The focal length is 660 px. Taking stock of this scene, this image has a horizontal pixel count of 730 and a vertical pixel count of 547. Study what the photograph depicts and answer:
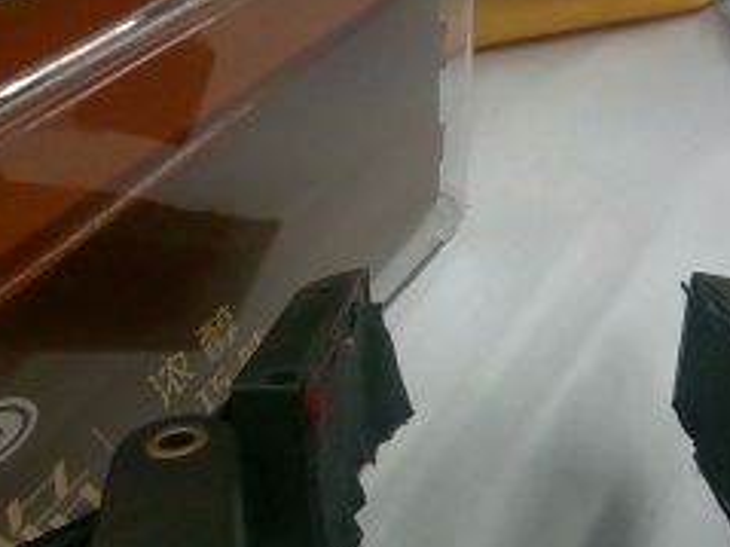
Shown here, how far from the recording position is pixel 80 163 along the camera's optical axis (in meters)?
0.08

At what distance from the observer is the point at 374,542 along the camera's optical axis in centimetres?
11.0

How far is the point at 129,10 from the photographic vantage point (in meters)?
0.10

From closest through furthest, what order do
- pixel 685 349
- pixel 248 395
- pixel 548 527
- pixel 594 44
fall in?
pixel 248 395 < pixel 685 349 < pixel 548 527 < pixel 594 44

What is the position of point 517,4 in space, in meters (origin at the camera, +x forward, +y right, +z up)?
(0.184, 0.043, 0.075)

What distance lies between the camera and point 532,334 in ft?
0.44

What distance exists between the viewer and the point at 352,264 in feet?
0.41

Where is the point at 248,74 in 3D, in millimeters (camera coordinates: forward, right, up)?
(88, -14, 25)

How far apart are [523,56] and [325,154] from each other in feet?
0.38

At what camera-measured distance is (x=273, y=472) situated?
6.7 cm

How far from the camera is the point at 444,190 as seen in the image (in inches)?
5.75

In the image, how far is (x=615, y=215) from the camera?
0.15 m

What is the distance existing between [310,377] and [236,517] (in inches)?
0.62

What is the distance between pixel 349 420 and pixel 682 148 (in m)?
0.13

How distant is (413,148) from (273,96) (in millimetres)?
43

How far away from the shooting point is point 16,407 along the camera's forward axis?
0.08 meters

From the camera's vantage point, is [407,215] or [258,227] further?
[407,215]

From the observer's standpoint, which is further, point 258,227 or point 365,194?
point 365,194

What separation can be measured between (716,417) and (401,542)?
56 millimetres

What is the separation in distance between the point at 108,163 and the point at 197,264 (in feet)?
0.06

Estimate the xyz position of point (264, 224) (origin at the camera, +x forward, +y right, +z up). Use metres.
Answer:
(0.099, -0.014, 0.007)

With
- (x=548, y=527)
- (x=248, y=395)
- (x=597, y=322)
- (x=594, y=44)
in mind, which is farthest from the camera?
(x=594, y=44)

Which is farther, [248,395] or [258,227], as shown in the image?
[258,227]
